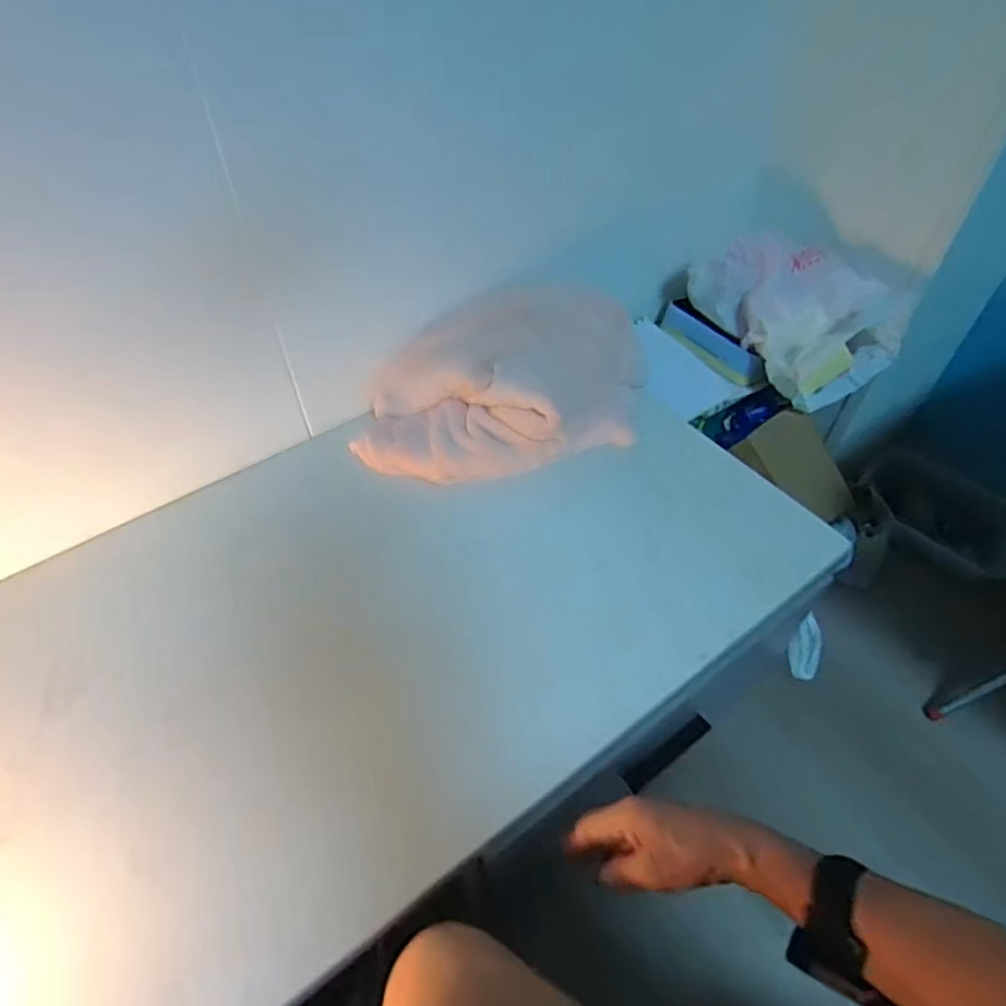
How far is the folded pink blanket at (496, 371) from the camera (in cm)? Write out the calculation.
Edges: (349, 445), (642, 370)
Physical span: about 35.8 cm
Span in the image = sqrt((642 - 349)^2 + (445 - 370)^2) = 302 px
Focal length: about 640 px
Distance = focal length * physical span / span in the image = 640 * 35.8 / 302 = 75.9 cm
